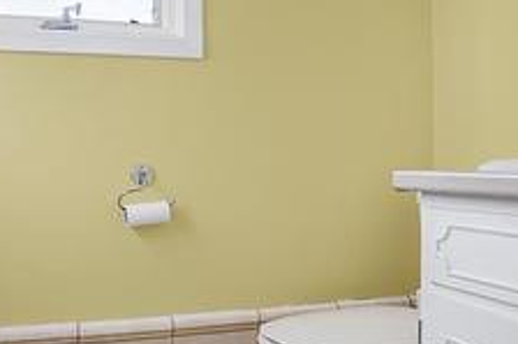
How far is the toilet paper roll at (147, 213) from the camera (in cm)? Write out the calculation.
Edge pixels: (123, 217), (172, 210)
Physical size ≈ 13.7 cm
Apparent size = √((172 − 123)² + (217 − 210)²) = 49 px
Focal length ≈ 640 px
Depth = focal length × physical size / apparent size = 640 × 13.7 / 49 = 178.9 cm
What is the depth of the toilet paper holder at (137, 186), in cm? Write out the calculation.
Edge pixels: (115, 202), (173, 202)
Physical size ≈ 16.4 cm
Apparent size = 173 − 115 = 58 px
Depth = focal length × physical size / apparent size = 640 × 16.4 / 58 = 181.0 cm
